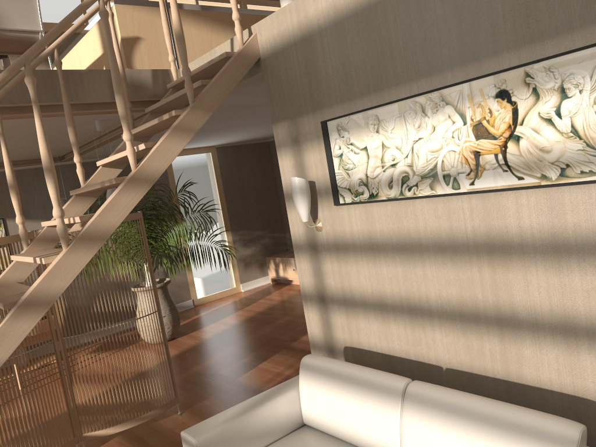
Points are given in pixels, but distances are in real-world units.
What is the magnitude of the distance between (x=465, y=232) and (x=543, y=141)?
540 millimetres

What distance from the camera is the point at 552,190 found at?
79.8 inches

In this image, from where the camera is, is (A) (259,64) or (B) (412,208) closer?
(B) (412,208)

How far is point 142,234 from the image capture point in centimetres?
396

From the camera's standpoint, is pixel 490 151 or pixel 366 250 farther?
pixel 366 250

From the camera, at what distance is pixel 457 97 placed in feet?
7.40

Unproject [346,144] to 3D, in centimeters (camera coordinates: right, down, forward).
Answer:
(26, -43, 283)

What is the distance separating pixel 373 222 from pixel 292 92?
954 mm

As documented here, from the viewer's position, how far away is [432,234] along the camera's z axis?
2514mm

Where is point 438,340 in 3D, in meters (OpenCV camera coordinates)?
(0.71, 0.59, 2.61)

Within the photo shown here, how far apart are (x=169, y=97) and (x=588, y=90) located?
2.49 m

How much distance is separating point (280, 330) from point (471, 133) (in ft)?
13.5

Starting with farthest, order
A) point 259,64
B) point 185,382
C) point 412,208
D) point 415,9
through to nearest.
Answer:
point 185,382 → point 259,64 → point 412,208 → point 415,9

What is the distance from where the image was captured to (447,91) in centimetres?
229

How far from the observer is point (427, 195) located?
97.1 inches

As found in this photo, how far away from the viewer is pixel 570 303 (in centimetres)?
206

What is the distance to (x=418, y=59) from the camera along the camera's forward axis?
2.39 metres

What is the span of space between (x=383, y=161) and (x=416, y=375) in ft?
3.80

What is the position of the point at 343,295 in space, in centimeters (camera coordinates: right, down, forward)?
(27, 44, 310)

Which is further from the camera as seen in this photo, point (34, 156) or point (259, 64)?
point (34, 156)

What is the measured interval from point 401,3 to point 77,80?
2361mm

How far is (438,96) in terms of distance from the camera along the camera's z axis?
2328 millimetres

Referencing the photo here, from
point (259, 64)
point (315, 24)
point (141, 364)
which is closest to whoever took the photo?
point (315, 24)
